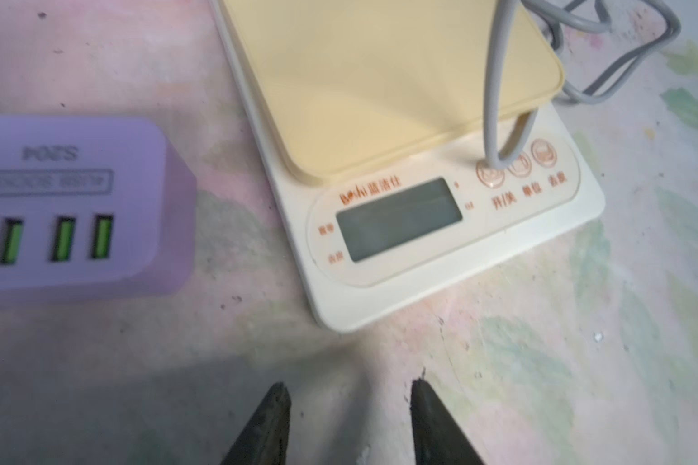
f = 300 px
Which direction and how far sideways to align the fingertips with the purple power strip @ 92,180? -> Roughly 2.9 inches left for the purple power strip @ 92,180.
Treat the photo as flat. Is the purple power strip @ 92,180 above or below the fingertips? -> The purple power strip @ 92,180 appears above the fingertips in the photo.
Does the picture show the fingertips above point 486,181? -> No.
